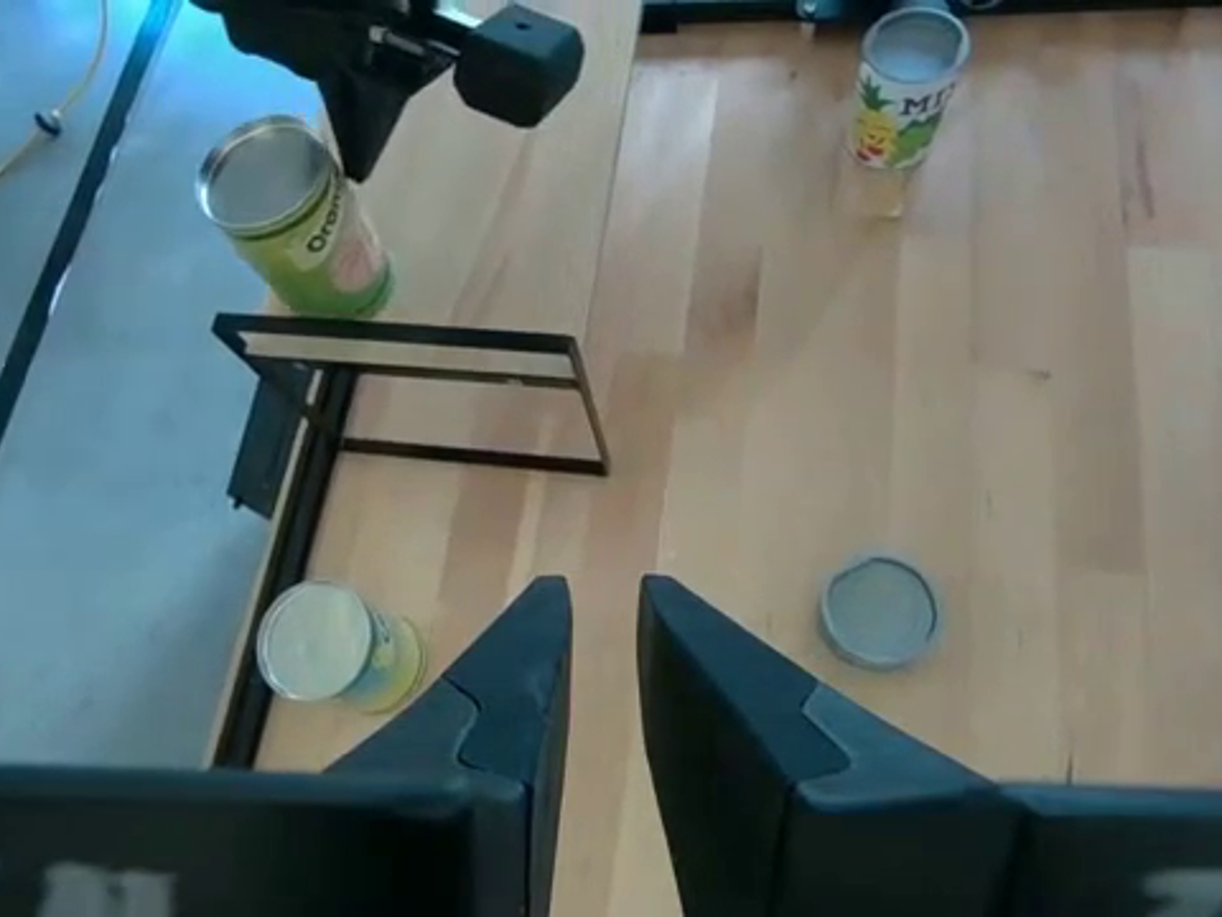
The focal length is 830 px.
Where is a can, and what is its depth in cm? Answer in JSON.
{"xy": [273, 187], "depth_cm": 39.8}
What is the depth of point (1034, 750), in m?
0.455
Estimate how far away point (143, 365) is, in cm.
175.0
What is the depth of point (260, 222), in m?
0.384
